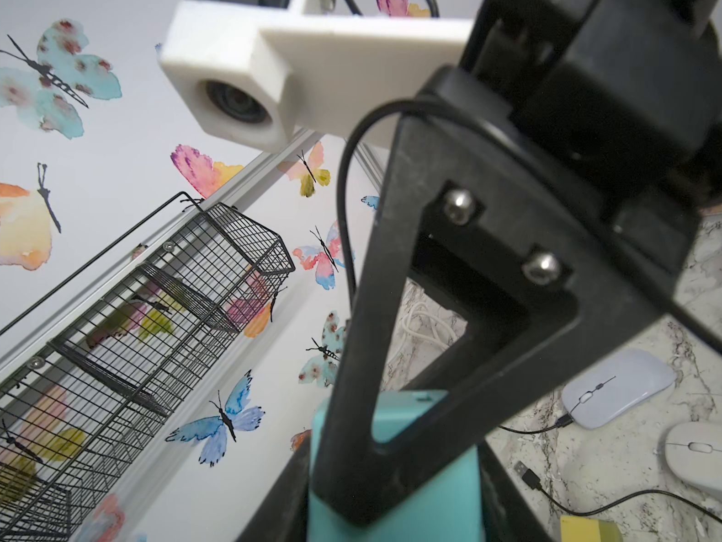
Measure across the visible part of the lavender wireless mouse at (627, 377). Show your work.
Real size ≈ 11.7 cm
Edge pixels: (568, 412), (660, 359)
Apparent size = √((660 − 568)² + (412 − 359)²) = 106 px
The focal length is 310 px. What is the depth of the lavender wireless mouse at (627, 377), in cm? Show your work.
Depth = focal length × real size / apparent size = 310 × 11.7 / 106 = 34.2 cm
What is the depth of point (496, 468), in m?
0.08
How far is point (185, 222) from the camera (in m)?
0.45
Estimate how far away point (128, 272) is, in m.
0.40
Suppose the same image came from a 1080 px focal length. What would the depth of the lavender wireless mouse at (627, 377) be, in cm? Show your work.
Depth = focal length × real size / apparent size = 1080 × 11.7 / 106 = 119.2 cm
